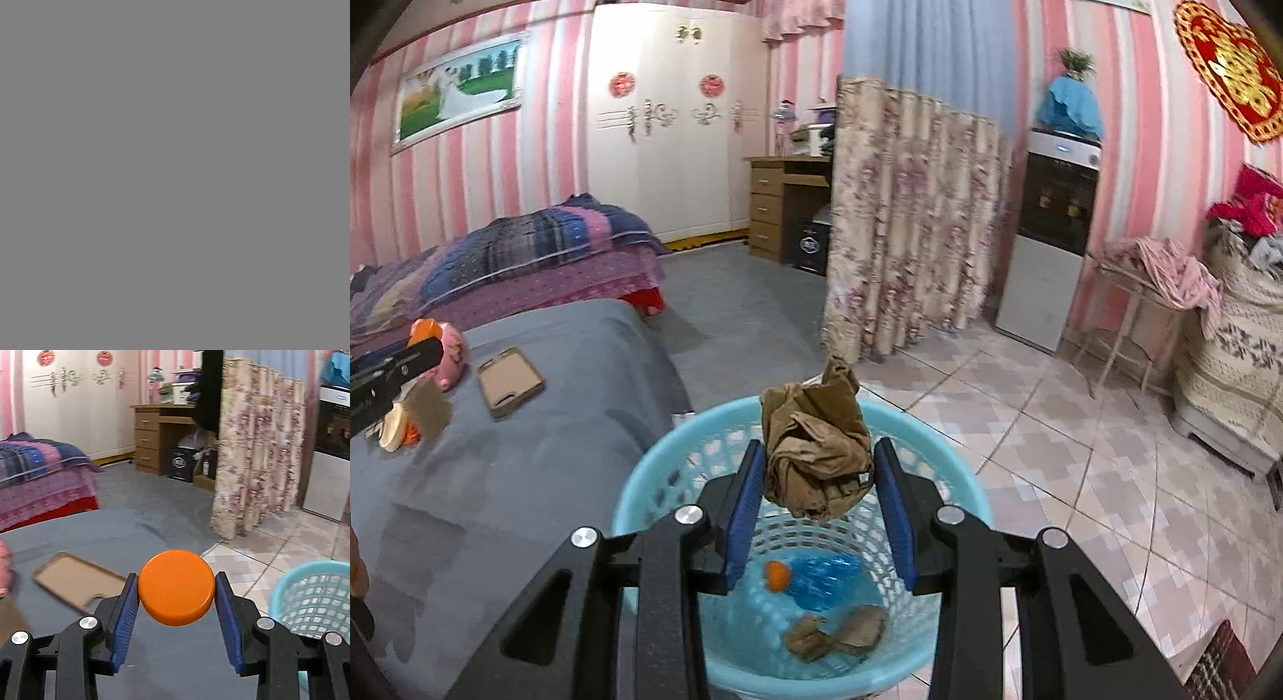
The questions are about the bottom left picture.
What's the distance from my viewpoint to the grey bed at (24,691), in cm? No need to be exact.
4 cm
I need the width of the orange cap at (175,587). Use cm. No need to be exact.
4 cm
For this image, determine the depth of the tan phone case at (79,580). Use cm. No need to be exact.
30 cm
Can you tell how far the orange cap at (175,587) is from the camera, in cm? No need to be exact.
10 cm
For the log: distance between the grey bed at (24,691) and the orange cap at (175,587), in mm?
78 mm
